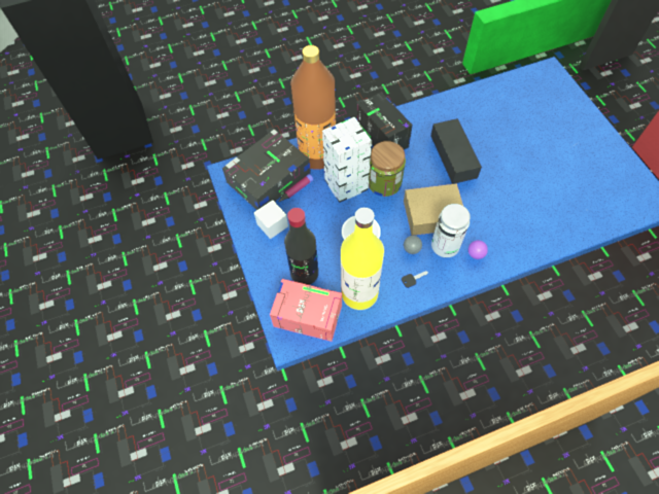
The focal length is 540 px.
The actual distance between the bottle located at (x=301, y=249) and the box located at (x=267, y=170) is close to 0.3 meters.
The box located at (x=267, y=170) appears at a camera distance of 1.2 meters.
The direct distance between the cube located at (x=271, y=219) and the spot at (x=286, y=125) works out to 1.5 meters.
The bottle located at (x=301, y=249) appears at a camera distance of 1.0 meters.
